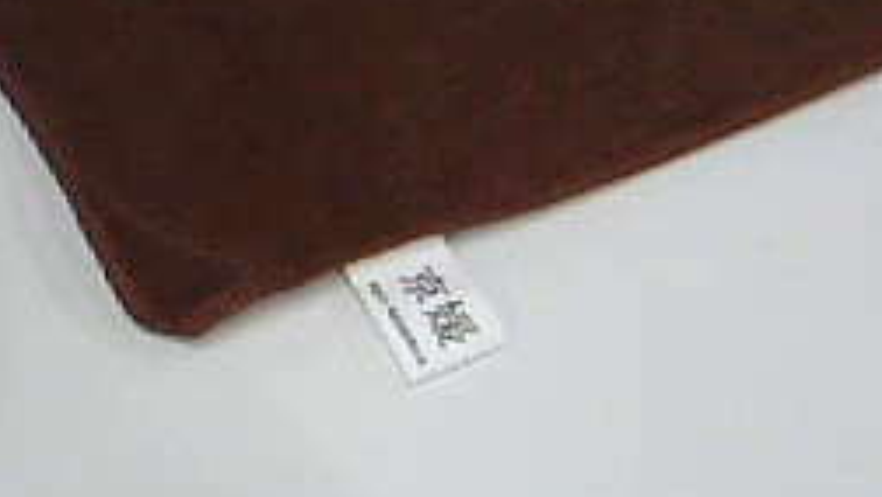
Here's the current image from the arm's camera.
The span of the label from edge to edge is 24 millimetres.
The range from the camera to the label is 399 millimetres.
